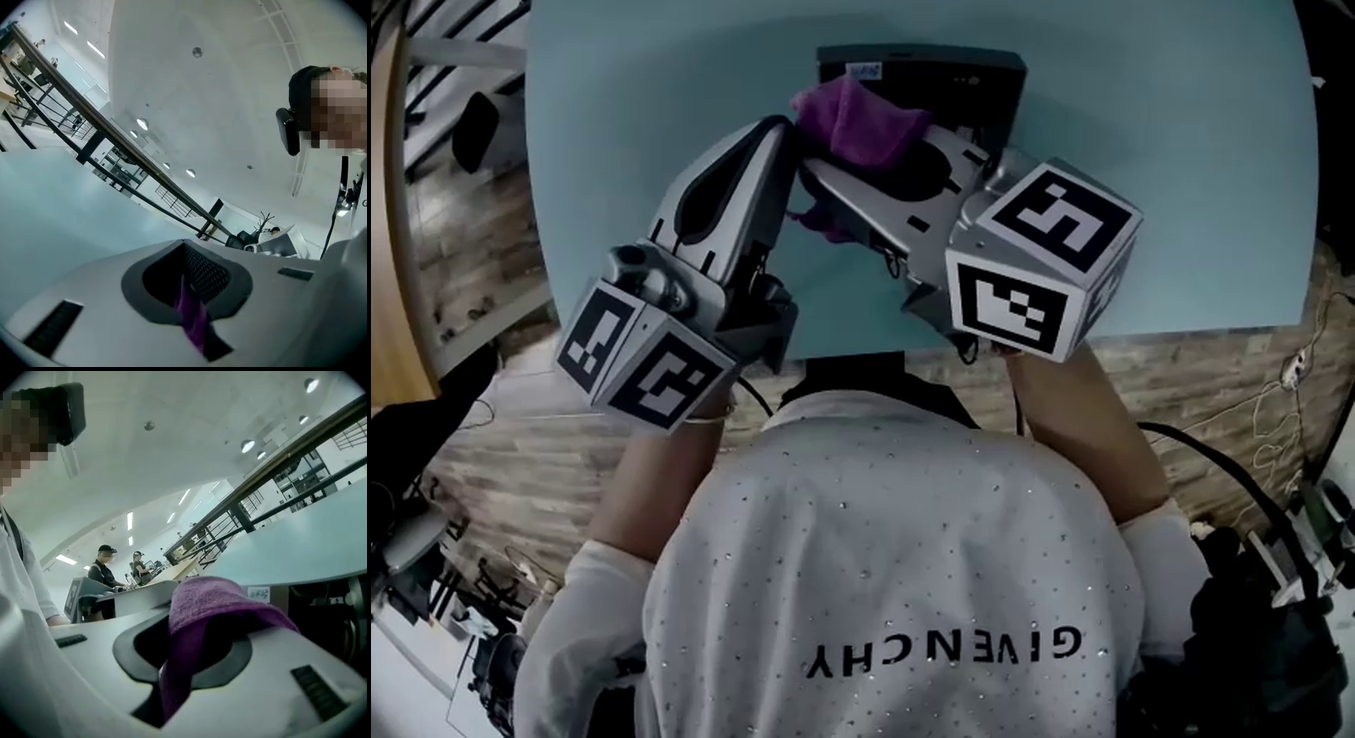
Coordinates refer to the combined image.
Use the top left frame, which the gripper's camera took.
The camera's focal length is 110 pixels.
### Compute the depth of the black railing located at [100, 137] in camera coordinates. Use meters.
0.525 m

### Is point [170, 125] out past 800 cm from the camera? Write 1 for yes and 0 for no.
0

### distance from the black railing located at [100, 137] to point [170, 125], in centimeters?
416.9 cm

